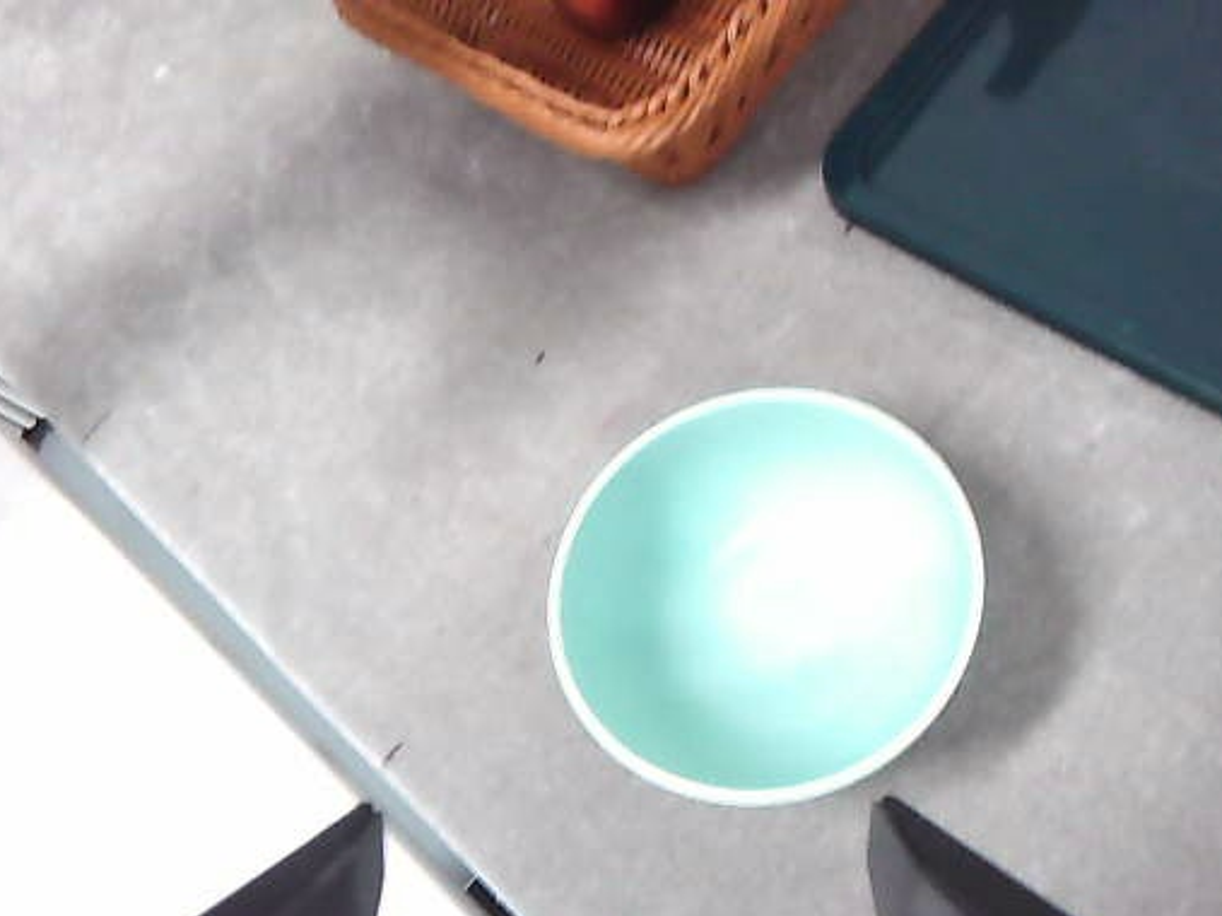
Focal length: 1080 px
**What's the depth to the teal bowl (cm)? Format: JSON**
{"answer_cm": 35.7}

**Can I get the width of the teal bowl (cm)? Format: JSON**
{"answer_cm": 12.7}

